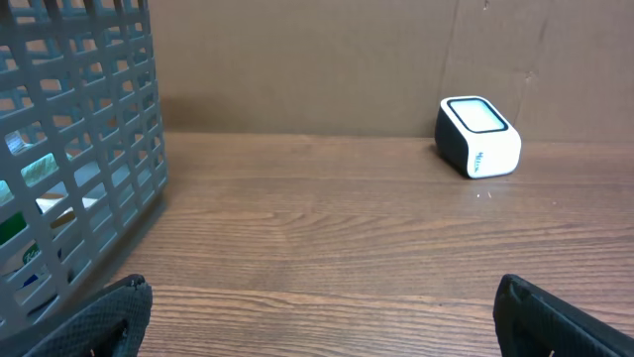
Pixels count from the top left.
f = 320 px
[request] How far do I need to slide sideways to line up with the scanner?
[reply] Right: 23cm.
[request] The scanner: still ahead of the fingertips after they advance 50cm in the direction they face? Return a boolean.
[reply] False
